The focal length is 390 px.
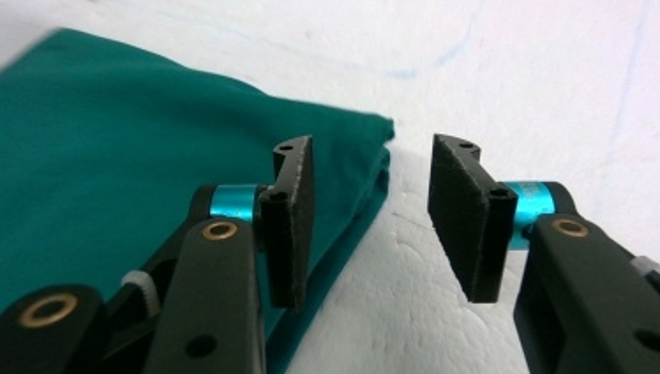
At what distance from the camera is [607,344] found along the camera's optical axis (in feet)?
0.16

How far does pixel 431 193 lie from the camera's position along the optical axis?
119mm

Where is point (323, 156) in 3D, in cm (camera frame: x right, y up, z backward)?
(-0.2, 1.2, -15.3)

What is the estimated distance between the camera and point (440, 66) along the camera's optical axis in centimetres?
17.9

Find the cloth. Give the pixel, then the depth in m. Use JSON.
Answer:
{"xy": [101, 154], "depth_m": 0.173}

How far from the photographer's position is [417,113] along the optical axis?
167 mm

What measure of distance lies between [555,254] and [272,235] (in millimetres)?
53

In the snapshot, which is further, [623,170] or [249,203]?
[623,170]

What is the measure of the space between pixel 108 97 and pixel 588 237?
199mm

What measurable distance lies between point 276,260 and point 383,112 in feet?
0.35

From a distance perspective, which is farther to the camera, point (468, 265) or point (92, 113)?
point (92, 113)

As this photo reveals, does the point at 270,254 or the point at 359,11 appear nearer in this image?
the point at 270,254

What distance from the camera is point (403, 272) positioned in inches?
5.30

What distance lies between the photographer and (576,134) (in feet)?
0.49

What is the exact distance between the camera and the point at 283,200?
0.08 meters

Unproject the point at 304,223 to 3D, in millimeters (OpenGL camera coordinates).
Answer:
(-6, -9, -93)

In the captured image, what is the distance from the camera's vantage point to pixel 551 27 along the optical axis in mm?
181

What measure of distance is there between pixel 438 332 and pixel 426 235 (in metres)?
0.03
